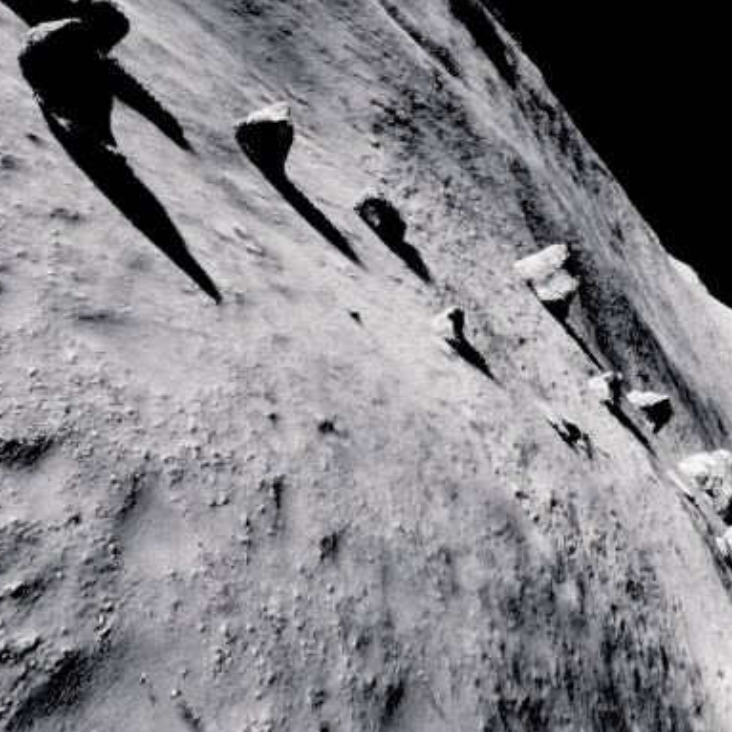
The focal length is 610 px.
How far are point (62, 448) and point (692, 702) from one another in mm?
19339

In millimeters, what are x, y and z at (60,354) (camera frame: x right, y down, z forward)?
(-3299, -195, 7026)

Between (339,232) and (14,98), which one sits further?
(339,232)

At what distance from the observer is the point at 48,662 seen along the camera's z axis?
17.1 ft

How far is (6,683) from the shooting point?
16.1ft

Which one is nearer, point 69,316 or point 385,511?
point 69,316

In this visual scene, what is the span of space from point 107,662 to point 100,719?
40cm

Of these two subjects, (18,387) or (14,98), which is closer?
(18,387)

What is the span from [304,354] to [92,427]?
555 cm

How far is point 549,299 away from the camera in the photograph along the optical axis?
5194 cm

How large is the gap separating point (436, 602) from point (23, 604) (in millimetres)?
6337

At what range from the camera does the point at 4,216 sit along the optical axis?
304 inches

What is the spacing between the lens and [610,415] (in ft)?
137

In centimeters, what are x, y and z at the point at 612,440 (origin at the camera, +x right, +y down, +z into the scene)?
(1453, 413, 3570)

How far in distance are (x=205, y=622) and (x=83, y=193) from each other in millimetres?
6616

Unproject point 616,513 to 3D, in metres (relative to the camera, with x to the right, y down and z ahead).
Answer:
(10.10, 5.69, 24.84)

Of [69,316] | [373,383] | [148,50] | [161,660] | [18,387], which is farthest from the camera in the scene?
[148,50]

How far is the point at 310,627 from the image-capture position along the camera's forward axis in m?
7.58

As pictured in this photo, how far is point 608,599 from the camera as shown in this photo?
17.5 meters

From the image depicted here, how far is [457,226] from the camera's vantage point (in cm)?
4691

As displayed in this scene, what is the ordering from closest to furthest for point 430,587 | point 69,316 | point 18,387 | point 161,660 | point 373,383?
1. point 161,660
2. point 18,387
3. point 69,316
4. point 430,587
5. point 373,383

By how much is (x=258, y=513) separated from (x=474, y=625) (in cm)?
476

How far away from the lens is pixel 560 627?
44.5ft
